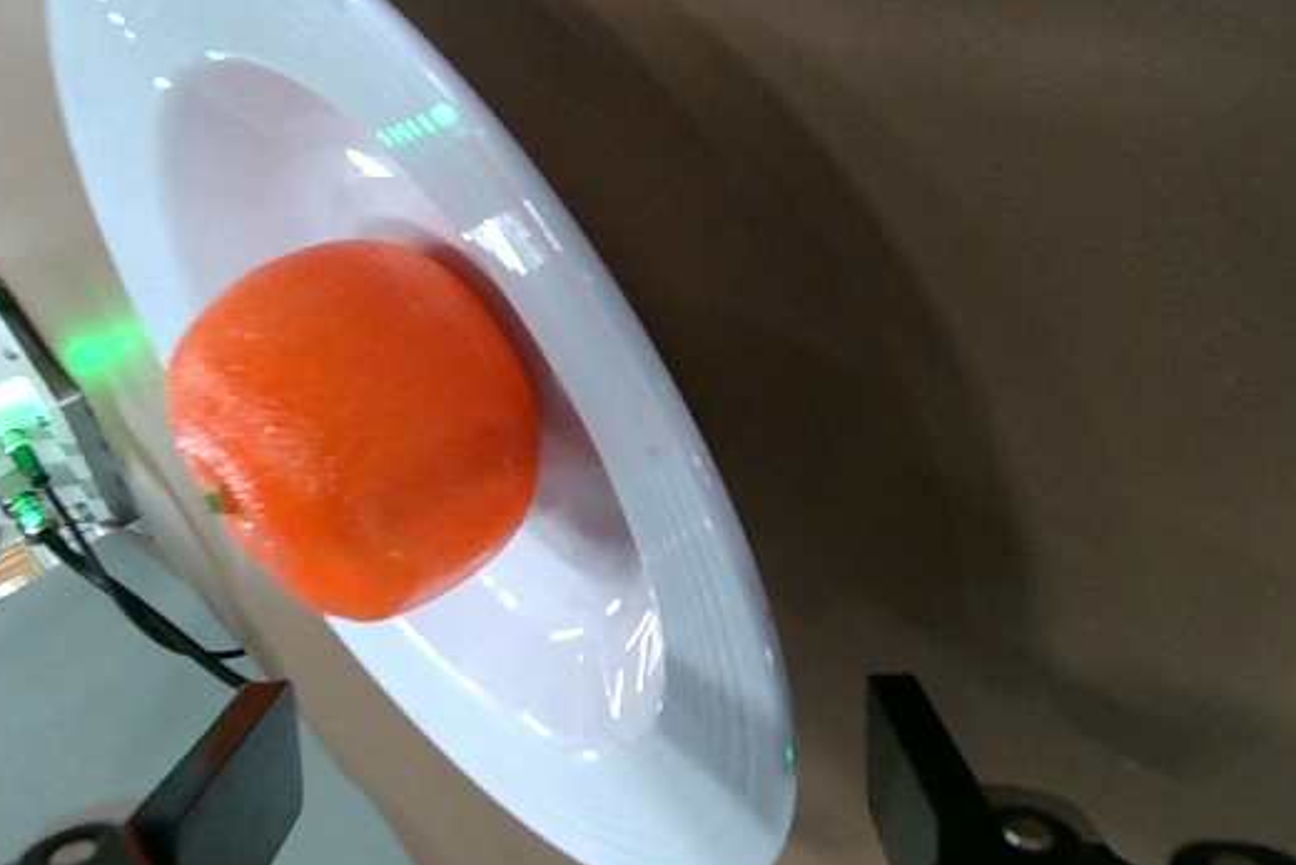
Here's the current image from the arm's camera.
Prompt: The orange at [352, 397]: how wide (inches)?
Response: Approximately 2.4 in.

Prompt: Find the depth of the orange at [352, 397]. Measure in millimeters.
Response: About 165 mm.

